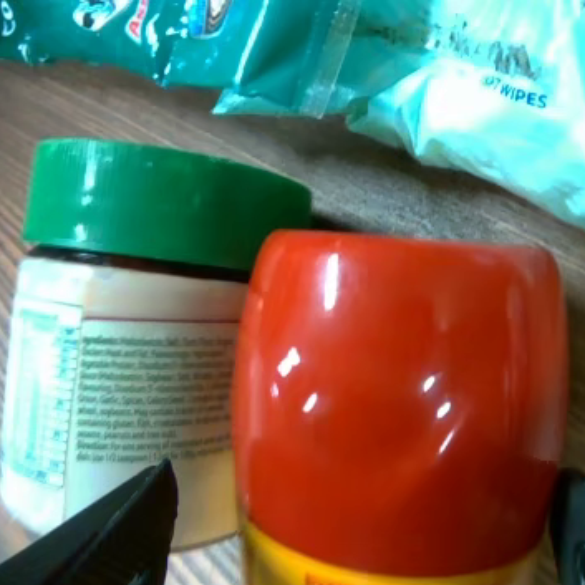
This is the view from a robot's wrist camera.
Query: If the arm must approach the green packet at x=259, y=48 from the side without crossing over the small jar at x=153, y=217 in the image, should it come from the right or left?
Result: right
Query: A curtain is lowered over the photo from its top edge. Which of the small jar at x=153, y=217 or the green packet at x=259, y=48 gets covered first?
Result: the green packet
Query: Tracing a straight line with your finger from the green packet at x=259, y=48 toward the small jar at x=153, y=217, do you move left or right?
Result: left
